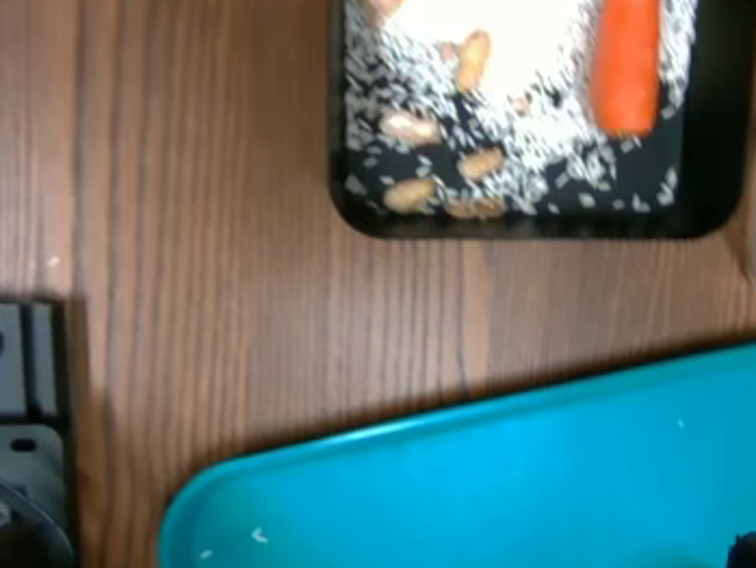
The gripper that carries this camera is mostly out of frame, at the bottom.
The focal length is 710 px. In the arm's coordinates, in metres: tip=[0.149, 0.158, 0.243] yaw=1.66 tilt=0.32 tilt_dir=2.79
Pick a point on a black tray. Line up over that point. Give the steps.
Black tray: pixel (705, 137)
Where the gripper would land: (318, 293)
Gap right in the picture ≈ 0.184 m
Gap up in the picture ≈ 0.077 m
Picture right, in the arm's axes = (cos(yaw), sin(yaw)) = (cos(1.66), sin(1.66)) = (-0.089, 0.996)
Picture up, in the arm's axes = (-sin(yaw), cos(yaw)) = (-0.996, -0.089)
Move = gap right × picture right + gap up × picture up = 0.184 × (-0.089, 0.996) + 0.077 × (-0.996, -0.089) = (-0.093, 0.176) m
New position = tip + move = (0.149, 0.158) + (-0.093, 0.176) = (0.056, 0.334) m
Distance to move = √((-0.093)² + 0.176²) = 0.199 m
Lined up to begin with (within 0.02 m)? 0.199 ≥ 0.02, so no
